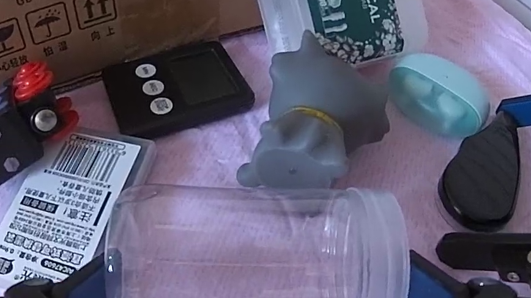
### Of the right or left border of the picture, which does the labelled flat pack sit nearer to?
left

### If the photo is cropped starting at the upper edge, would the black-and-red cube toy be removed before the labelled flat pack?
yes

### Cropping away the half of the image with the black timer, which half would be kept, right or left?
right

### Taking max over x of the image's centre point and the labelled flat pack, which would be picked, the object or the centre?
the centre

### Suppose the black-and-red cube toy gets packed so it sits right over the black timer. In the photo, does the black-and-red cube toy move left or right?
right

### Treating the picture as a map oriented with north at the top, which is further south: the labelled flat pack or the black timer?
the labelled flat pack

